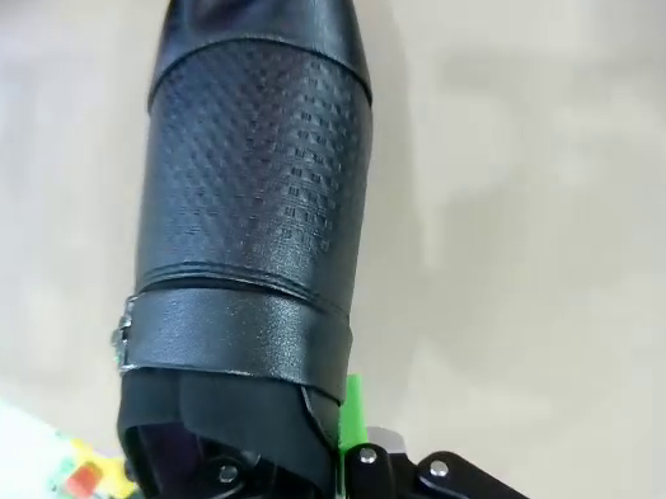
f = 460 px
The surface at (x=441, y=3) sits 18.5 cm from the camera.
The surface at (x=115, y=450) sits 33.3 cm from the camera.
The surface at (x=290, y=217) sits 11.4 cm from the camera.
The surface at (x=284, y=229) sits 11.3 cm from the camera.
The surface at (x=554, y=94) sits 18.5 cm from the camera.
The surface at (x=467, y=221) sits 21.2 cm from the camera.
Between the surface at (x=441, y=3) and the surface at (x=467, y=221), the distance is 10.3 cm.
